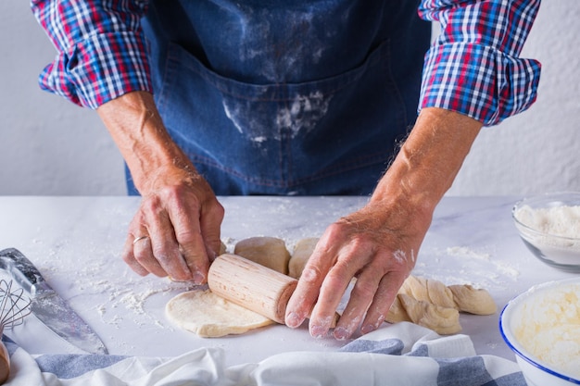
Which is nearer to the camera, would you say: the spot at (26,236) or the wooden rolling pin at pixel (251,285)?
The wooden rolling pin at pixel (251,285) sits closer.
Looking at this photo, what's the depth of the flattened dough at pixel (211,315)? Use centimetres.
I'd say 119.0 cm.
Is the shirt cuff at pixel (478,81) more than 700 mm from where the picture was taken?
yes
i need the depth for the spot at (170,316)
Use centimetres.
It's roughly 119.3 cm from the lens.
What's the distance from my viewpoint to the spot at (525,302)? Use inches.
The depth is 40.9 in.
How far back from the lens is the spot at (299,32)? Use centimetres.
Estimated at 145.6 cm.
